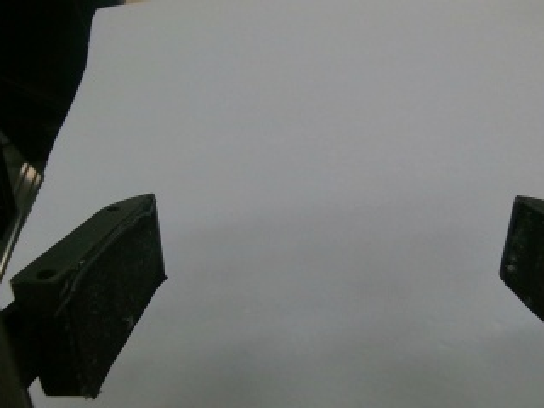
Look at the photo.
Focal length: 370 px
(1) Depth to pixel x=476, y=240, please.
A. 26.7 centimetres
B. 14.4 centimetres
Solution: B. 14.4 centimetres
(2) Of pixel x=204, y=75 and pixel x=199, y=206, which lies nearer to the camera?
A. pixel x=199, y=206
B. pixel x=204, y=75
Solution: A. pixel x=199, y=206
(3) How much distance lies between pixel x=199, y=235 and pixel x=451, y=136, point to point?
A. 64.7 centimetres
B. 140.8 centimetres
C. 29.7 centimetres
D. 13.6 centimetres
Solution: D. 13.6 centimetres
(4) Give me the depth of pixel x=157, y=121.
A. 22.7 centimetres
B. 38.3 centimetres
Solution: A. 22.7 centimetres
(5) From the camera's point of view, is pixel x=199, y=235 more than 8 centimetres away?
A. Yes
B. No
Solution: A. Yes
